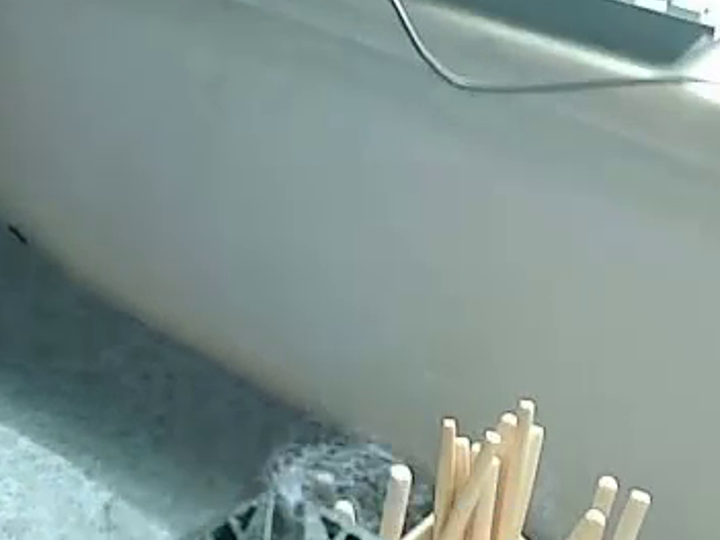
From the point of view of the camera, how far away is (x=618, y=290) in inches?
17.71

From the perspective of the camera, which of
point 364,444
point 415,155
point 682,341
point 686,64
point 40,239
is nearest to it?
point 686,64

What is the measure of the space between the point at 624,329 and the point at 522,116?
0.377ft

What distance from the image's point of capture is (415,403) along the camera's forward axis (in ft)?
1.78

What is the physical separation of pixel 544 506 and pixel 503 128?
0.688 ft

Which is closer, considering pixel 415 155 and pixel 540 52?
pixel 540 52

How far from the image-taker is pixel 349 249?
1.775 ft

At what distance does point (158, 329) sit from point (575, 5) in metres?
0.37

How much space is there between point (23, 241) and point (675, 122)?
1.720 feet

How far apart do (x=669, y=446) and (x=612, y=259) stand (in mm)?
99

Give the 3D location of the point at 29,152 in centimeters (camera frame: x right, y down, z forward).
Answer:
(-24.5, -8.6, 69.3)

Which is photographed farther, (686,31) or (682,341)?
(682,341)

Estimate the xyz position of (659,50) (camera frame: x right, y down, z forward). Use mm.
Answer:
(125, -91, 398)

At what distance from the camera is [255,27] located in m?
0.53

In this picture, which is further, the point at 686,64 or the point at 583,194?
the point at 583,194

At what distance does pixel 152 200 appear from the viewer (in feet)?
2.06

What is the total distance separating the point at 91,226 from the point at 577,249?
373 millimetres

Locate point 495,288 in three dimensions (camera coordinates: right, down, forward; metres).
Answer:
(0.072, 0.010, 0.490)

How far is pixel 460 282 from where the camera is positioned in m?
0.50

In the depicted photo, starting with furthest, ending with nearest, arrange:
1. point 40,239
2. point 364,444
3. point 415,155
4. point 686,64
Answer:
1. point 40,239
2. point 364,444
3. point 415,155
4. point 686,64

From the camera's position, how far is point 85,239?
685 millimetres

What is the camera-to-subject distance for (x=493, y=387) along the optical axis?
20.00 inches

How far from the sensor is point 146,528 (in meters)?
0.47
